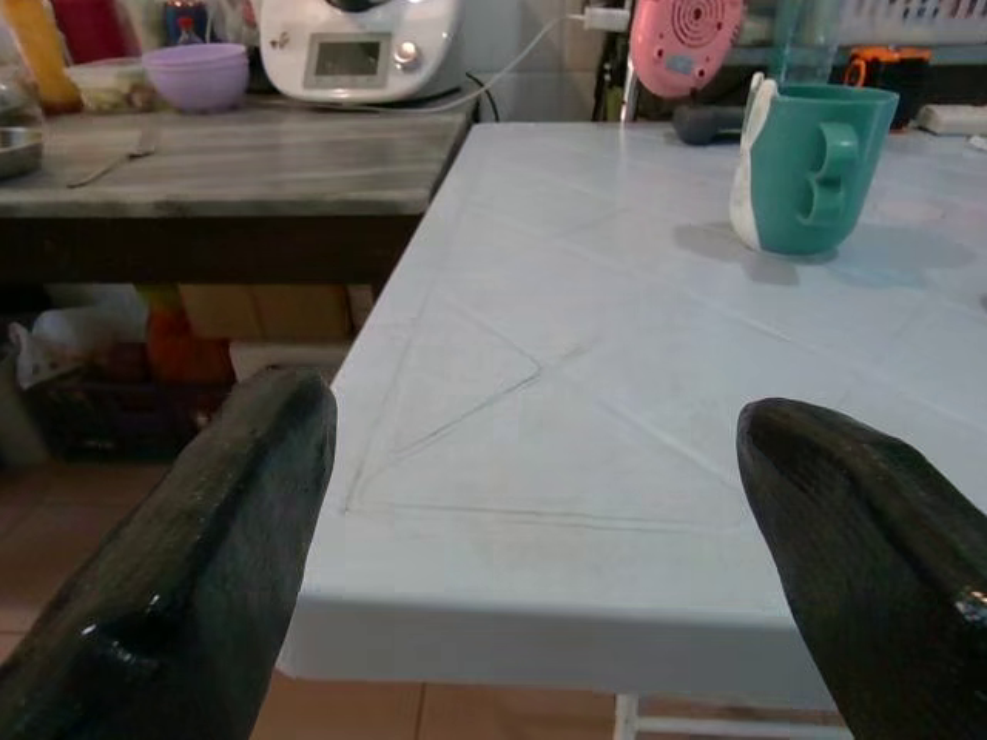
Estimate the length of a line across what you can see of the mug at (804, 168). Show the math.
True size: about 7.5 cm
Endpoints: (740, 157), (872, 180)
Size in pixels = sqrt((872 - 740)^2 + (180 - 157)^2) = 134 px
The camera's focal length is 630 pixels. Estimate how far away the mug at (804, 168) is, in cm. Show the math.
Distance from the camera = focal length * true size / size in pixels = 630 * 7.5 / 134 = 35.3 cm
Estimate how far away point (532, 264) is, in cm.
40.0
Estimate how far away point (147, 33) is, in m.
1.097
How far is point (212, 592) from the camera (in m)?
0.061
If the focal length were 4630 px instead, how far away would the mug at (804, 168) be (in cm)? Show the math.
Distance from the camera = focal length * true size / size in pixels = 4630 * 7.5 / 134 = 259.1 cm
